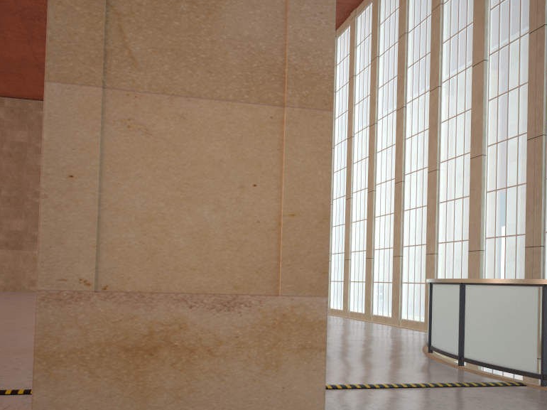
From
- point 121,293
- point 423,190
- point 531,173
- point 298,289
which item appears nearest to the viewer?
point 121,293

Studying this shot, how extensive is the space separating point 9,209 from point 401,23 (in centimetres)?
4048

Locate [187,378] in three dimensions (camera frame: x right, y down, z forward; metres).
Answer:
(-0.89, 1.80, 6.40)

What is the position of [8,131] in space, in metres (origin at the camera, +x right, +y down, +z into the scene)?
(-23.75, -6.55, 57.51)

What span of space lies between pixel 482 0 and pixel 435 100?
4.40m

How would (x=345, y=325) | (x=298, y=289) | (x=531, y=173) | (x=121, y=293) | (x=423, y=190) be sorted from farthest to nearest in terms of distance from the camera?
(x=423, y=190) → (x=345, y=325) → (x=531, y=173) → (x=298, y=289) → (x=121, y=293)

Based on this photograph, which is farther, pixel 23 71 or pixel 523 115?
pixel 23 71

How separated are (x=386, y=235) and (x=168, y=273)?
25.5 meters

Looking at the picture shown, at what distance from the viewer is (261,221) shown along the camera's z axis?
22.4ft

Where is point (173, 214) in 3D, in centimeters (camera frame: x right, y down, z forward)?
(-104, 10, 659)

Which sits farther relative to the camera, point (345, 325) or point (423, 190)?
point (423, 190)

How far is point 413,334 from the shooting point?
20251 millimetres

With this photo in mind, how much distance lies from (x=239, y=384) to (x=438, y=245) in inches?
815

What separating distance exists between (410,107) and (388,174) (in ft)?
11.8

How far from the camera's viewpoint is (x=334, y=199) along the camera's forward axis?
38659 mm

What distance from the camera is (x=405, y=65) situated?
98.9 ft

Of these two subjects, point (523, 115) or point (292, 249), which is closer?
point (292, 249)

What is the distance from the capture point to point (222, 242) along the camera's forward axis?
668cm

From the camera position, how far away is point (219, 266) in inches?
262

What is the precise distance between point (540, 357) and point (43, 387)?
16996 mm

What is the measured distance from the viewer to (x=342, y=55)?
39.3 meters

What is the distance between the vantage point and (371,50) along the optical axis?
34.3 metres

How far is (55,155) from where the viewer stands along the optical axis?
20.8 ft
